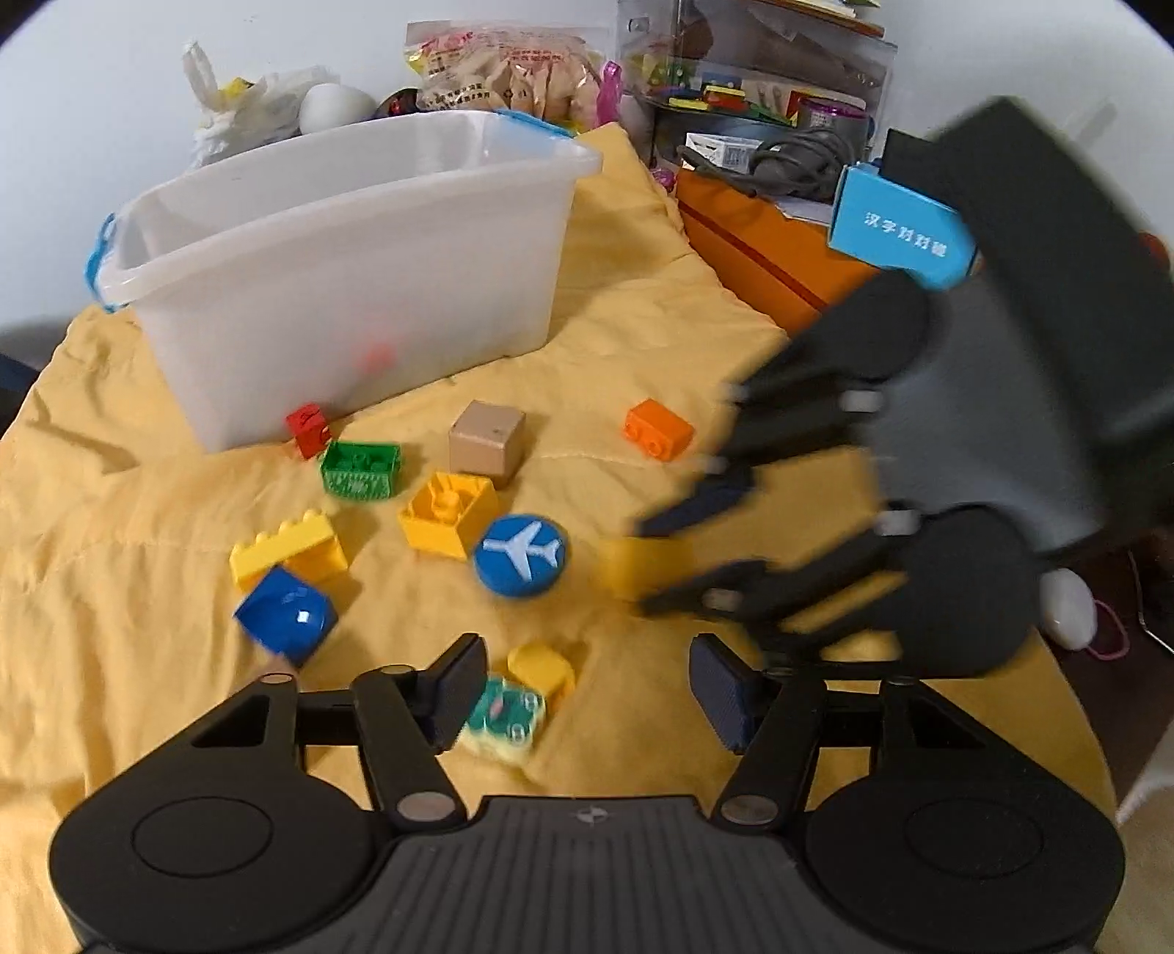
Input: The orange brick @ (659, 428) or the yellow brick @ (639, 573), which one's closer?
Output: The yellow brick is in front.
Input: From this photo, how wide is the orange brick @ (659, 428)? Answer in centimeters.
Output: It measures about 3.7 cm.
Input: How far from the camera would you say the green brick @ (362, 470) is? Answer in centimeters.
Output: Looks like 24.8 cm.
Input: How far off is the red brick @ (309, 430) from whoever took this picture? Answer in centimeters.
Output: The camera is 26.5 cm from the red brick @ (309, 430).
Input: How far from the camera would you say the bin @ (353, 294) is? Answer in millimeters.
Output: It's 243 mm away.
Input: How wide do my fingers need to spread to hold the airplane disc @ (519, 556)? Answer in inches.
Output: Somewhere near 1.6 in.
